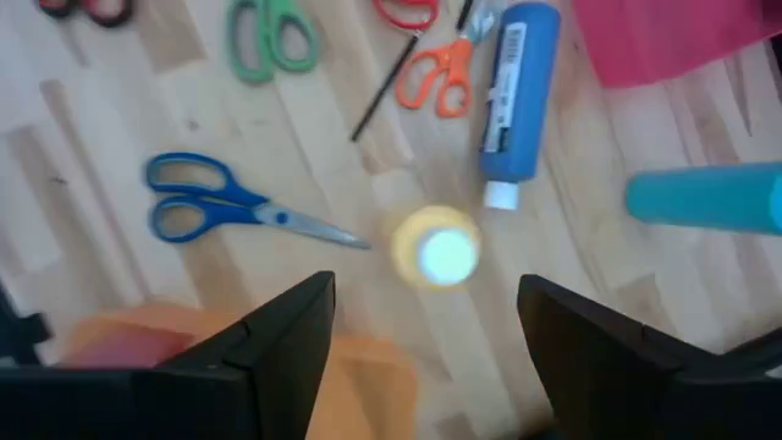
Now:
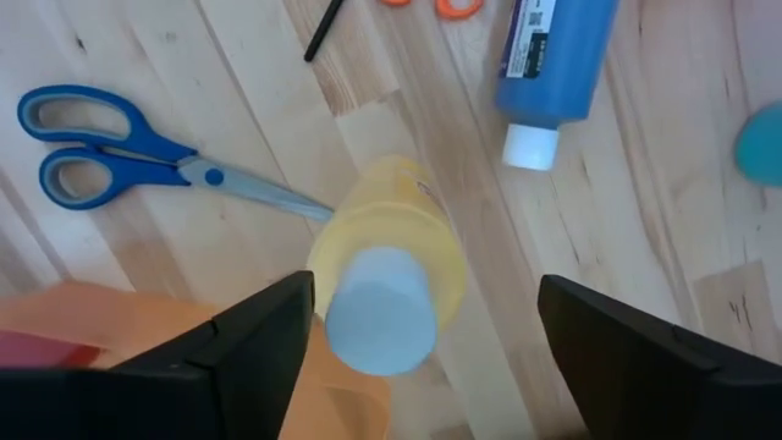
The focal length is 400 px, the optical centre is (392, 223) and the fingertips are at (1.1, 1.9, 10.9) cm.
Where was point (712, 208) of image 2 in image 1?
[618, 238]
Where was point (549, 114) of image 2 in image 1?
[511, 174]
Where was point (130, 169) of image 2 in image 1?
[218, 211]
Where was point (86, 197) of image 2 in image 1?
[182, 232]
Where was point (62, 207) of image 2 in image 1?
[162, 240]
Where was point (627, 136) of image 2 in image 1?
[560, 190]
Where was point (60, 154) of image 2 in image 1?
[170, 200]
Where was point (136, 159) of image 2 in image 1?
[224, 204]
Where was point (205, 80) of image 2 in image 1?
[280, 151]
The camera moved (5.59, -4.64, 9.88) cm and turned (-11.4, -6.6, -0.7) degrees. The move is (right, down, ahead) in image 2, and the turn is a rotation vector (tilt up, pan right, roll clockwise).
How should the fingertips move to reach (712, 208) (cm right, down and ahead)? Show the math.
Match in image 1: (618, 238)
Lens distortion: small
Corrected for the turn = (618, 238) rotated by (11.4, 6.6, 0.7) degrees = (687, 159)
Parallax in y = 159 - 208 = -49 px
Pixels from centre = 159 - 223 = -64 px
Depth = (focal length * move down - pixels from centre * move ahead) / parallax = (400 * (-4.64) - (-64) * 9.88) / (-49) = (-1856 - (-632.32)) / (-49) = -1223.68 / (-49) = 25.0 cm
Right of the camera: about 20.3 cm
Down from the camera: about -1.0 cm
Offset = (right, down, depth) - fingertips = (20.3, -1.0, 25.0) - (1.1, 1.9, 10.9) = (19.2, -2.9, 14.1) cm
Would the fingertips close on that exact spot? no
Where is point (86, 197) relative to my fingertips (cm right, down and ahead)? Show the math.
Match in image 1: (182, 232)
Lens distortion: small
Corrected for the turn = (182, 232) rotated by (11.4, 6.6, 0.7) degrees = (235, 151)
Parallax in x = 235 - 86 = 149 px
Pixels from centre = 235 - 392 = -157 px
Depth = (focal length * move right - pixels from centre * move ahead) / parallax = (400 * 5.59 - (-157) * 9.88) / 149 = (2236 - (-1551.16)) / 149 = 3787.16 / 149 = 25.4 cm
Right of the camera: about -19.7 cm
Down from the camera: about -1.7 cm
Offset = (right, down, depth) - fingertips = (-19.7, -1.7, 25.4) - (1.1, 1.9, 10.9) = (-20.8, -3.6, 14.5) cm
Would the fingertips close on that exact spot? no
